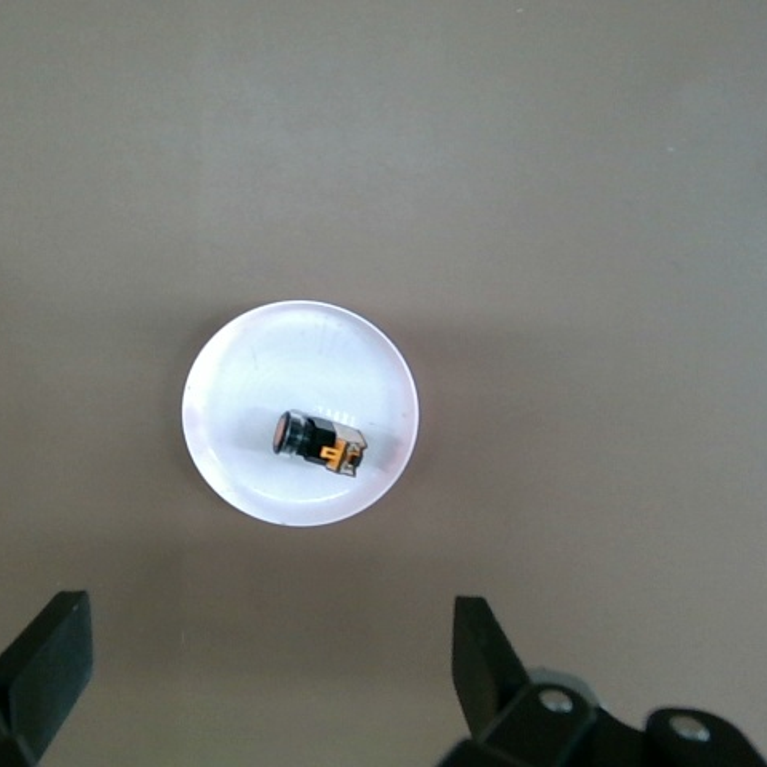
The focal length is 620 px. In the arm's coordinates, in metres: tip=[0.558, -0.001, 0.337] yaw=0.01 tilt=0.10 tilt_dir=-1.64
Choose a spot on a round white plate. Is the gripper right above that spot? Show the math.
Round white plate: pixel (312, 358)
Going straight down, the gripper lands at: (304, 369)
Gap right in the picture ≈ 0.006 m
Gap up in the picture ≈ 0.009 m
Picture right, in the arm's axes = (cos(yaw), sin(yaw)) = (cos(0.01), sin(0.01)) = (1.000, 0.010)
Picture up, in the arm's axes = (-sin(yaw), cos(yaw)) = (-0.010, 1.000)
Move = gap right × picture right + gap up × picture up = 0.006 × (1.000, 0.010) + 0.009 × (-0.010, 1.000) = (0.006, 0.009) m
Target = tip + move = (0.558, -0.001) + (0.006, 0.009) = (0.564, 0.008) m
Length of the move = √(0.006² + 0.009²) = 0.011 m
Lined up (within 0.02 m)? 0.011 < 0.02, so yes
